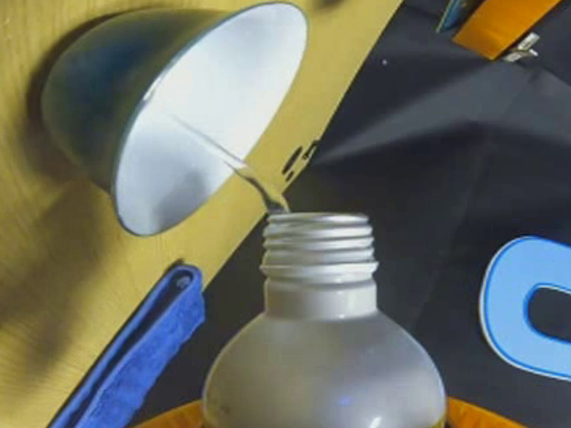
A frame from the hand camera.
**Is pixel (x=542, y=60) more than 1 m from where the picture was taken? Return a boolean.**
false

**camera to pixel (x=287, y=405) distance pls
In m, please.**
approx. 0.082 m

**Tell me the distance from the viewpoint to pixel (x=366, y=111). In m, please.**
approx. 0.624 m

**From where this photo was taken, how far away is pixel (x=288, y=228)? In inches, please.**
approx. 4.0 in

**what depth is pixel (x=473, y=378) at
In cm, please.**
approx. 50.8 cm

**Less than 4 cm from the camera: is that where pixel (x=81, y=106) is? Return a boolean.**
false

